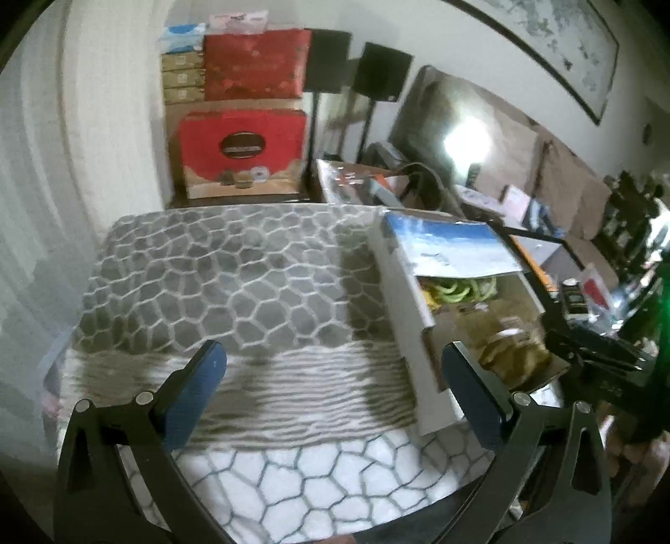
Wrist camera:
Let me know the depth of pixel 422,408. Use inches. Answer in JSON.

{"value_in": 7.3}

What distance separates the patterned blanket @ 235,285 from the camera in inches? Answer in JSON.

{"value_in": 10.4}

